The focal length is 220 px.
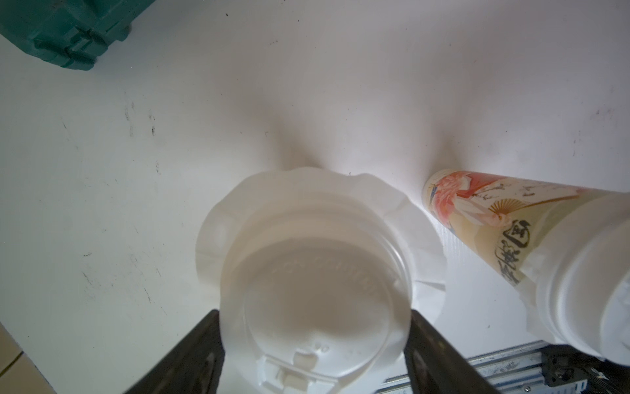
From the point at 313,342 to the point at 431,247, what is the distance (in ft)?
0.245

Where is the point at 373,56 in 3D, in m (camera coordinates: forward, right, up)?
(0.232, 0.062, 0.139)

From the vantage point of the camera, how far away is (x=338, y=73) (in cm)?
23.5

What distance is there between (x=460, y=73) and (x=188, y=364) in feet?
1.027

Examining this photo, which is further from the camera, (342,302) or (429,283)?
(429,283)

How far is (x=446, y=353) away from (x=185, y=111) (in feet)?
0.939

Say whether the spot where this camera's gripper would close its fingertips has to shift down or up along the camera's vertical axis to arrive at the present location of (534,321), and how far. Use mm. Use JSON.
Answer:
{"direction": "down", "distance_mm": 22}

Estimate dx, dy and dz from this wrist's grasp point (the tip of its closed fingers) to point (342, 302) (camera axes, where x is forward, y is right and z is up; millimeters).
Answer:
(-13, 10, 13)

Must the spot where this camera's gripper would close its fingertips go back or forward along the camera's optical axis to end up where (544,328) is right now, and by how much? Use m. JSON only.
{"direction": "forward", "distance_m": 0.036}

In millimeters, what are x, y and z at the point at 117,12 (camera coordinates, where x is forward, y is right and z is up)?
(187, -168, 147)

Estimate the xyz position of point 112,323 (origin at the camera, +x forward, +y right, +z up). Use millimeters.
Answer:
(316, -291, -170)

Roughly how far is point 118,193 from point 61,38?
0.147 meters

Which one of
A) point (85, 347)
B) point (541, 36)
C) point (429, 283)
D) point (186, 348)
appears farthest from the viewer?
point (85, 347)

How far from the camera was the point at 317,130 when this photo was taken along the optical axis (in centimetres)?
25.0

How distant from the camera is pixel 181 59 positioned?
230 millimetres

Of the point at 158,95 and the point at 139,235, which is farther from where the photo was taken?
the point at 139,235

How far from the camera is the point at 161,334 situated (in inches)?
12.69

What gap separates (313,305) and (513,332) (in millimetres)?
425

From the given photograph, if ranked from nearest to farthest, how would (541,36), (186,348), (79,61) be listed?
(186,348) → (79,61) → (541,36)

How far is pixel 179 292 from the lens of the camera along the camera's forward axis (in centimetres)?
30.3

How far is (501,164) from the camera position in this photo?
266 mm

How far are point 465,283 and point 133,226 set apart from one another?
0.449 m

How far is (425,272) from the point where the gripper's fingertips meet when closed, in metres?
0.063

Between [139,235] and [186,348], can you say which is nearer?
[186,348]

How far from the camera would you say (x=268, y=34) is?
0.225m

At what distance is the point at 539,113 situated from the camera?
252 millimetres

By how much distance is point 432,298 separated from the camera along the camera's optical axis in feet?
0.382
